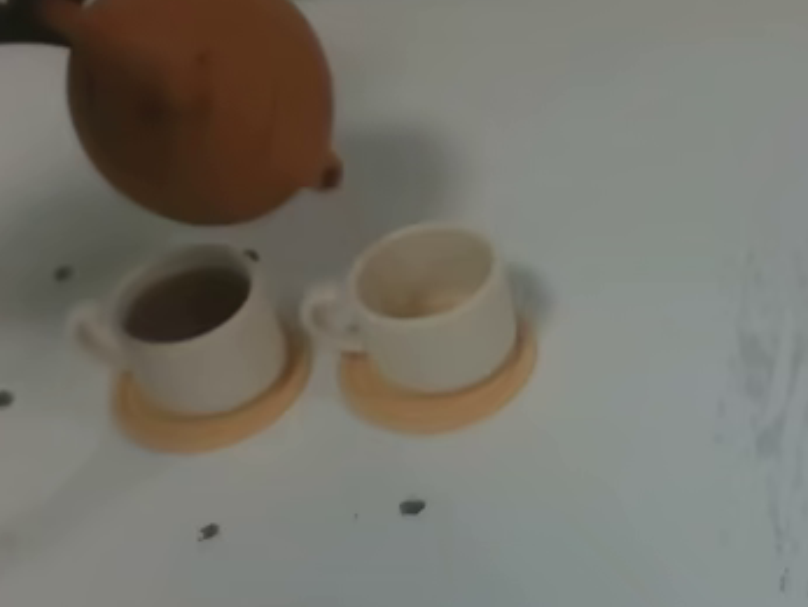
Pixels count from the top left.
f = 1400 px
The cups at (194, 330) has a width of 0.055 metres.
